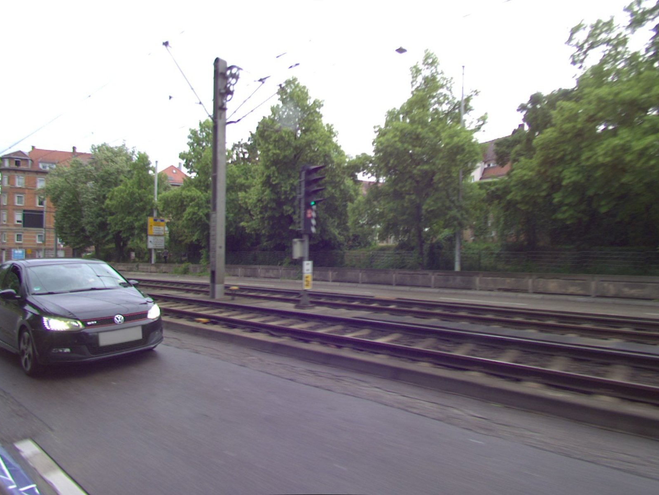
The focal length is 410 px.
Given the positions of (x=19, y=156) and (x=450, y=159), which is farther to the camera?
(x=19, y=156)

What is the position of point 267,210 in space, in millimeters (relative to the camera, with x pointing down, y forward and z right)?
(-2342, 26563, -4014)

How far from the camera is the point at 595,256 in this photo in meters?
22.1

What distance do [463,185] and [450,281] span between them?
4886 millimetres

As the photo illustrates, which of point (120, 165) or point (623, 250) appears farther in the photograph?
point (120, 165)

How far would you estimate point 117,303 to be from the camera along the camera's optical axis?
21.8 ft

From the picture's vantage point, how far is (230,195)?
35.1 m

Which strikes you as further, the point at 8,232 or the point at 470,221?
the point at 8,232

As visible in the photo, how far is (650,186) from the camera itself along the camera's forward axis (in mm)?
15639

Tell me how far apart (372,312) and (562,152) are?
12146mm

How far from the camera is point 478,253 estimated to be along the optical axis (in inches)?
1026

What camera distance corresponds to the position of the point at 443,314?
908 centimetres

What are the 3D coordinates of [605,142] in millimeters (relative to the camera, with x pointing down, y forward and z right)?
(-3702, 15198, 10050)

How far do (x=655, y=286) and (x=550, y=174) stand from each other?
22.9 feet

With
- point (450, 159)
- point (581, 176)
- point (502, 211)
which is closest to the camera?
point (581, 176)

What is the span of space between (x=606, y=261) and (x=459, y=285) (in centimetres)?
883

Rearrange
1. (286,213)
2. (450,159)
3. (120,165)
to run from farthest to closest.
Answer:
(120,165) > (286,213) > (450,159)

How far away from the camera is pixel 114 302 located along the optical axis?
6.61m

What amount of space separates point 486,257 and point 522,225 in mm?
2746

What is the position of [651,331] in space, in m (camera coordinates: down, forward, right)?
(1.53, 7.90, 6.08)

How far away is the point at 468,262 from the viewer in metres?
25.5

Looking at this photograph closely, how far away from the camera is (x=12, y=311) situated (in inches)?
223

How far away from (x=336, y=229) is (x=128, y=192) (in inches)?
861
